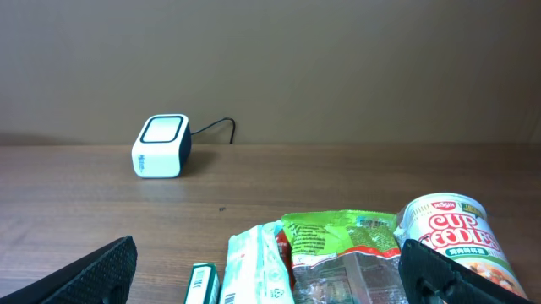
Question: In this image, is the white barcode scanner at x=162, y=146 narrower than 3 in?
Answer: No.

